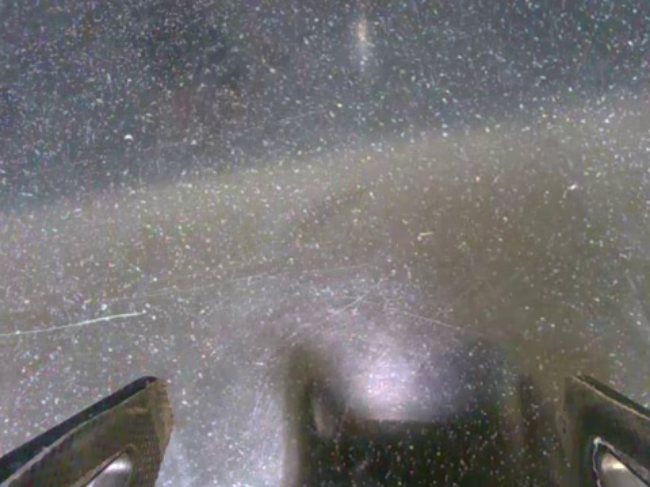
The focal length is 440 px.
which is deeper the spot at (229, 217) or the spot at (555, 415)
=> The spot at (229, 217)
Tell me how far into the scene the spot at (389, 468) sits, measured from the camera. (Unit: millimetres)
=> 130 mm
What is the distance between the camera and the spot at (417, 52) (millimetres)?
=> 170 mm
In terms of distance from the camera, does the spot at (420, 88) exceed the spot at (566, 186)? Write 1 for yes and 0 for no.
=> 1
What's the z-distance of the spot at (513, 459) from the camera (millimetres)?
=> 121 mm
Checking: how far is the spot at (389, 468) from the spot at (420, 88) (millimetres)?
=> 132 mm
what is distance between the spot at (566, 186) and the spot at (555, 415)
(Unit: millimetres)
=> 72 mm
